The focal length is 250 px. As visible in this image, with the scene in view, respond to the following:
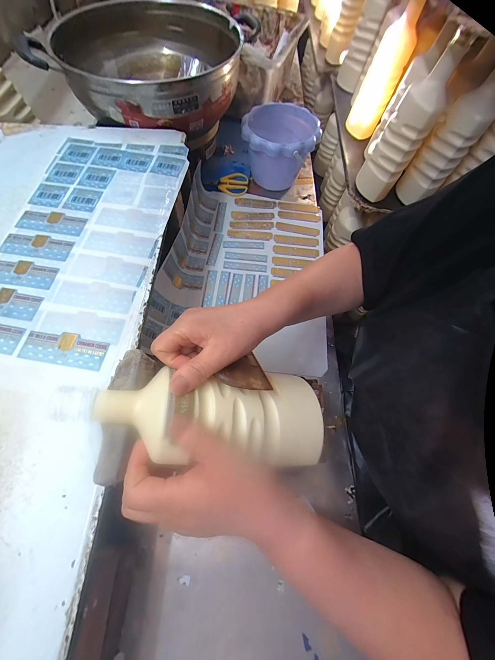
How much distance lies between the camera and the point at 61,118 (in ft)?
2.078

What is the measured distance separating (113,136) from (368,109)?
71.6cm

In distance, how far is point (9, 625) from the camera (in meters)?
0.197

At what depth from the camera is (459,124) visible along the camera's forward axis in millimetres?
422

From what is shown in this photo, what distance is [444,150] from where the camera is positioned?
45.1 cm

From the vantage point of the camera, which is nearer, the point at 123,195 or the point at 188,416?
the point at 188,416

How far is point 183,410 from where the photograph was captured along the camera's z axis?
0.221m

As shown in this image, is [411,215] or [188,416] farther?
[411,215]

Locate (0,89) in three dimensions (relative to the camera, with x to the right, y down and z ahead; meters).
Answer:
(-0.425, -0.414, 0.433)

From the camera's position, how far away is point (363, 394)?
0.954ft

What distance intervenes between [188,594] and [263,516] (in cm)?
21.2

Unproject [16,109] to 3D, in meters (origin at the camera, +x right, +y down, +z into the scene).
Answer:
(-0.426, -0.406, 0.463)

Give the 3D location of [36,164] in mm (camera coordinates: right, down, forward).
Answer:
(-337, -264, 401)

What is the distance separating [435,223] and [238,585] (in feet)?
1.508

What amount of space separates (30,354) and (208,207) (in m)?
0.428

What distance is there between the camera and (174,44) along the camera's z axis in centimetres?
55.4

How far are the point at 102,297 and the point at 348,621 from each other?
0.387m

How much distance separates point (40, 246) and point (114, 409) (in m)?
0.268

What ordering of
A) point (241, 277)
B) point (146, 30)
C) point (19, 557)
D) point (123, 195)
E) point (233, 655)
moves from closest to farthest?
point (19, 557) → point (233, 655) → point (123, 195) → point (241, 277) → point (146, 30)

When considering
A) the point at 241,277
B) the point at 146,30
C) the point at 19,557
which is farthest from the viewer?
the point at 146,30

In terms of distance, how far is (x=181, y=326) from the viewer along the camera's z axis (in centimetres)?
23.9

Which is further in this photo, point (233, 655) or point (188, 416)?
point (233, 655)

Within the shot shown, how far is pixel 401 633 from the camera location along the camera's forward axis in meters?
0.194
